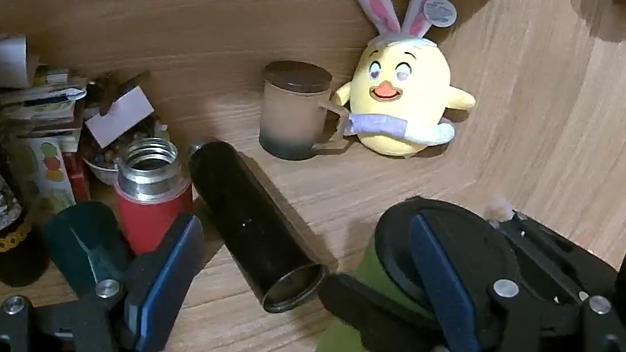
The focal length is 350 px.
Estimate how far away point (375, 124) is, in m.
0.463
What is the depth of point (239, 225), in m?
0.293
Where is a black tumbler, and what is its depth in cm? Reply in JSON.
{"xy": [264, 246], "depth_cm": 27.2}
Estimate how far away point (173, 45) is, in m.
0.405
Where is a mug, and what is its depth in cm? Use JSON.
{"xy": [296, 91], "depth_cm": 43.0}
